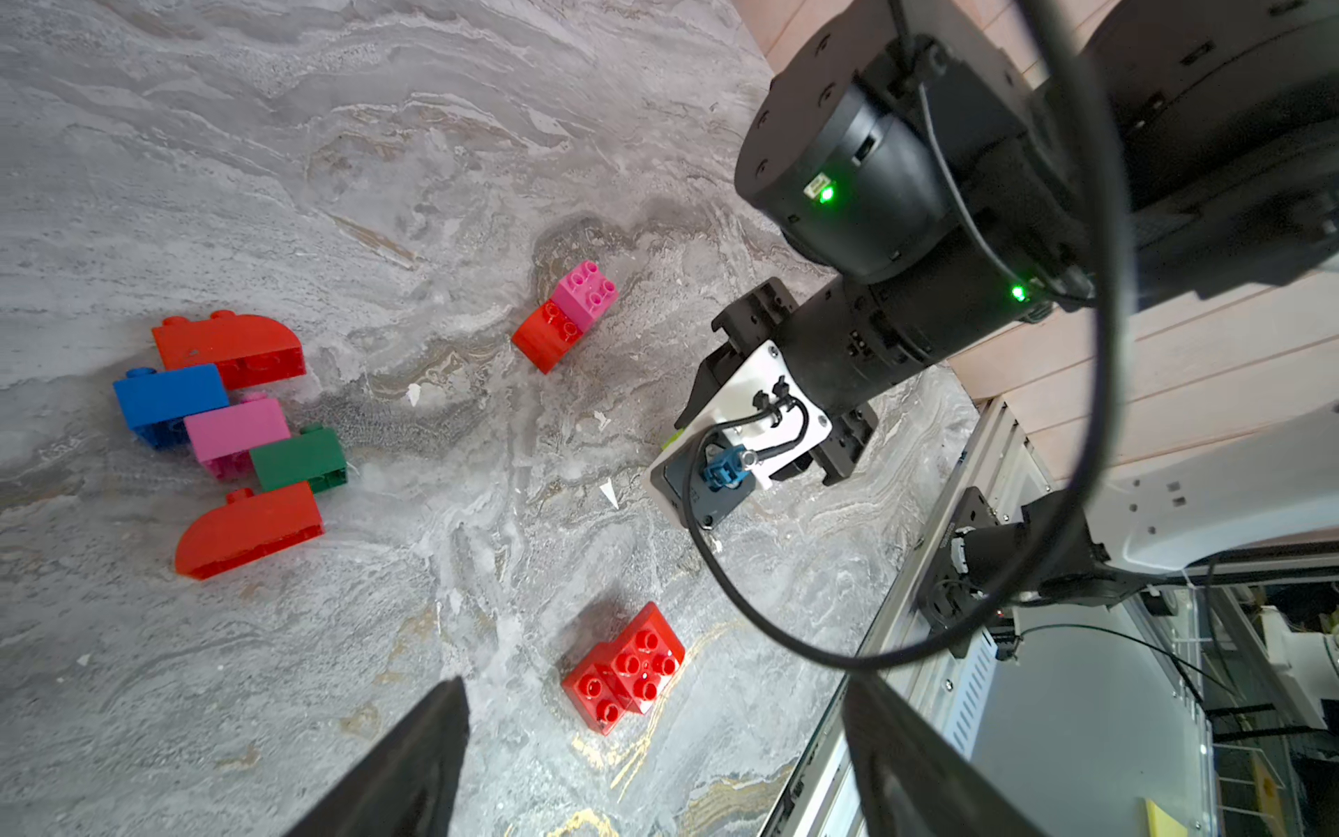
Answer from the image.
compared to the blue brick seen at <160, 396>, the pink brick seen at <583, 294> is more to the right in this shot.
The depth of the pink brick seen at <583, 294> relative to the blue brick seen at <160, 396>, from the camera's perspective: farther.
